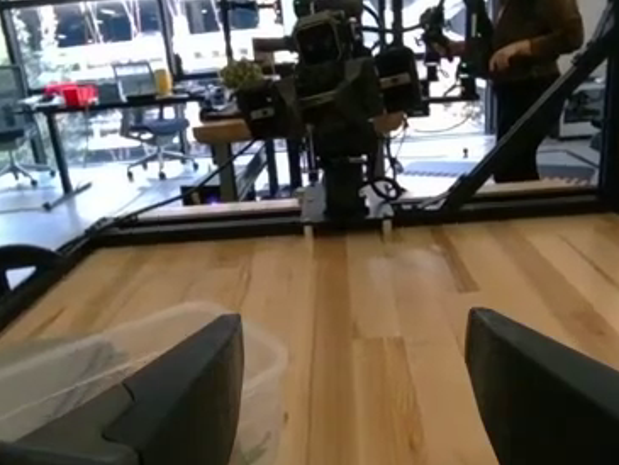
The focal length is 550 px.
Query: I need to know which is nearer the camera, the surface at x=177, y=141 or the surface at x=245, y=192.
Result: The surface at x=245, y=192
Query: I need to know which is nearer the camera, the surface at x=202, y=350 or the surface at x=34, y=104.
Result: The surface at x=202, y=350
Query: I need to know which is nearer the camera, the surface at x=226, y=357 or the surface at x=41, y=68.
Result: The surface at x=226, y=357
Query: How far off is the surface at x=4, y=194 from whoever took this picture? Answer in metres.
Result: 4.59 m
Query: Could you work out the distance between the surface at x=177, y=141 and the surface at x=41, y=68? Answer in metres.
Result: 1.23 m
